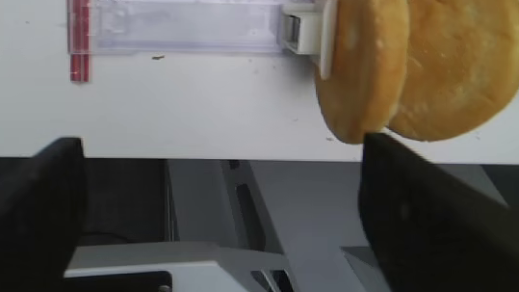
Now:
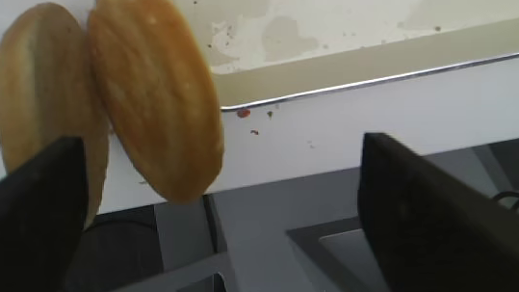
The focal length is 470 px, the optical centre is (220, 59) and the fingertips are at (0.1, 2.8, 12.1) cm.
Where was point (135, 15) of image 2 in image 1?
out of view
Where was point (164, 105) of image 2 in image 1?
[479, 44]
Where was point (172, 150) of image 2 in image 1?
[469, 83]
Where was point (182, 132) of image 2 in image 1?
[496, 66]
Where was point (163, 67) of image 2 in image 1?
[494, 13]
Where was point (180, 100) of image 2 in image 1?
[507, 39]
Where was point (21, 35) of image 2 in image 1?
out of view
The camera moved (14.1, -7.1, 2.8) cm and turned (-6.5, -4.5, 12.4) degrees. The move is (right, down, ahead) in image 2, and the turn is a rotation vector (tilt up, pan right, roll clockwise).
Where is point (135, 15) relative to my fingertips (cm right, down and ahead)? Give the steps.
Same point in image 1: out of view, so can't triangulate
Depth ≈ 16.6 cm
Right of the camera = (x - centre x) * depth / focal length = (135 - 220) * 16.6 / 470 = -3.0 cm
Down from the camera = (y - centre y) * depth / focal length = (15 - 59) * 16.6 / 470 = -1.6 cm
Offset = (right, down, depth) - fingertips = (-3.0, -1.6, 16.6) - (0.1, 2.8, 12.1) = (-3.1, -4.4, 4.5) cm
If I closed now, would that point be between the fingertips? no
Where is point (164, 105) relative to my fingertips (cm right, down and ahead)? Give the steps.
Same point in image 1: (479, 44)
Lens distortion: small
Without the rotation = (479, 44) rotated by (6.5, 4.5, -12.4) degrees = (518, -75)
Parallax in x = 518 - 164 = 354 px
Pixels from centre = 518 - 220 = 298 px
Depth = (focal length * move right - pixels from centre * move ahead) / parallax = (470 * 14.1 - 298 * 2.8) / 354 = (6627 - 834.4) / 354 = 5792.6 / 354 = 16.4 cm
Right of the camera = (x - centre x) * depth / focal length = (164 - 220) * 16.4 / 470 = -2.0 cm
Down from the camera = (y - centre y) * depth / focal length = (105 - 59) * 16.4 / 470 = 1.6 cm
Offset = (right, down, depth) - fingertips = (-2.0, 1.6, 16.4) - (0.1, 2.8, 12.1) = (-2.1, -1.2, 4.3) cm
If I closed now, would that point be between the fingertips? no
